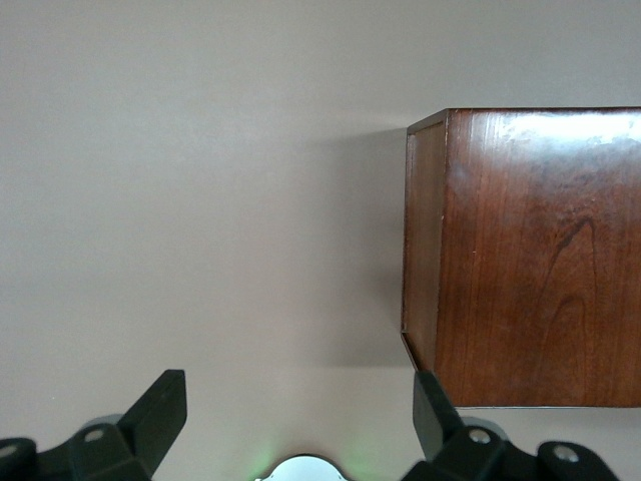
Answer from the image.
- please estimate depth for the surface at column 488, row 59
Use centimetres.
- 58.2 cm.
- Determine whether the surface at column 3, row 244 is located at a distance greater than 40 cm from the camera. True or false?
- True.
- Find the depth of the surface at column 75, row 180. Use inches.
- 24.5 in.
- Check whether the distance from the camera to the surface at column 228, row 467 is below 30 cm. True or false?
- False.
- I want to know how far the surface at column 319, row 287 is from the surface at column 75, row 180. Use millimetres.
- 433 mm.
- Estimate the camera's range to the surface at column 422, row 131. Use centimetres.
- 51.6 cm.
